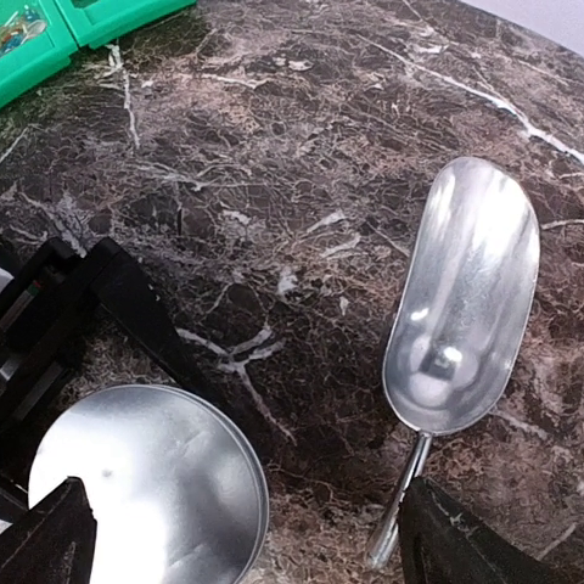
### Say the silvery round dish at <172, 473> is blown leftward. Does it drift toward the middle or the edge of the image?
the edge

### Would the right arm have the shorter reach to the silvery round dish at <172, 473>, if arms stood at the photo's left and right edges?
no

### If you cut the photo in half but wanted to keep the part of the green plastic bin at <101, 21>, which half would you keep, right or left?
left

